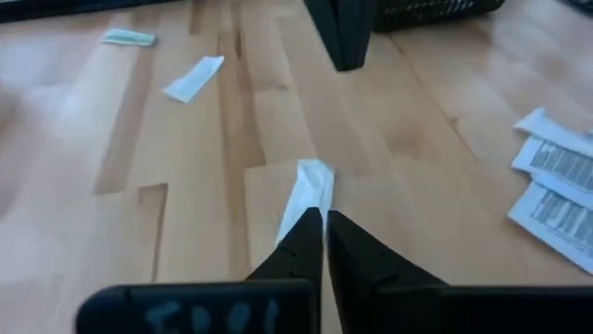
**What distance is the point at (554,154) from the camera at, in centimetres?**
16.4

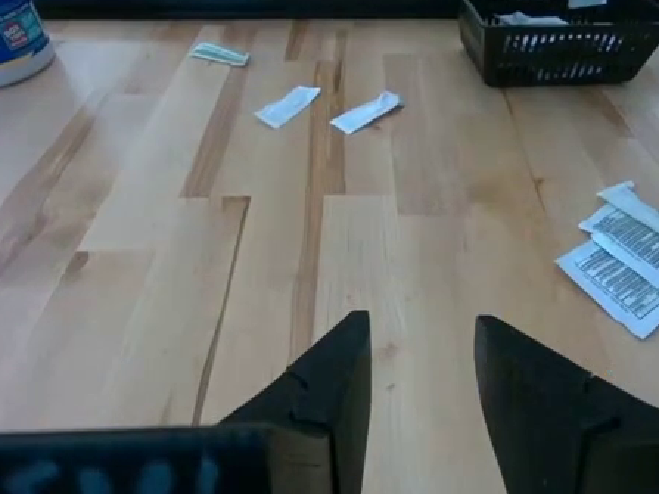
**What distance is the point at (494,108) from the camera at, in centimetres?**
35.2

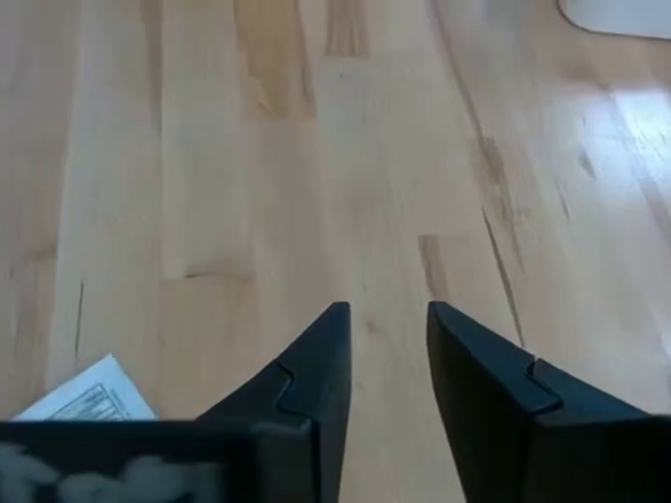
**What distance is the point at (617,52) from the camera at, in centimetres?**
33.8

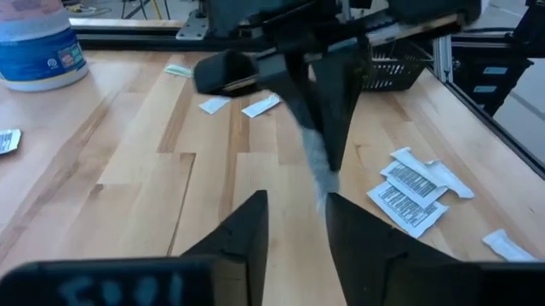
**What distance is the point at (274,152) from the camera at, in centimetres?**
29.9

